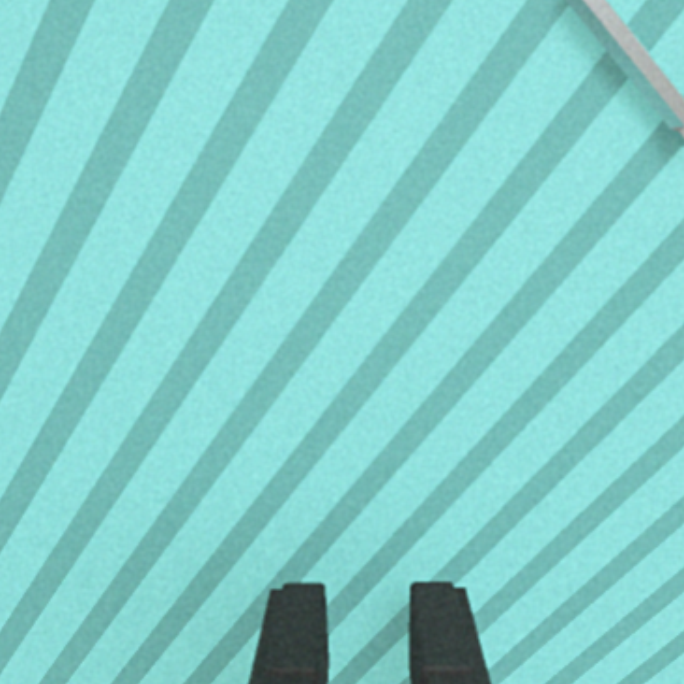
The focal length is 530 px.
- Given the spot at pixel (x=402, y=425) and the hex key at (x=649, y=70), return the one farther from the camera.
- the spot at pixel (x=402, y=425)
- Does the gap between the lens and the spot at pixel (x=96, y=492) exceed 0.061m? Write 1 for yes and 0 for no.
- 1
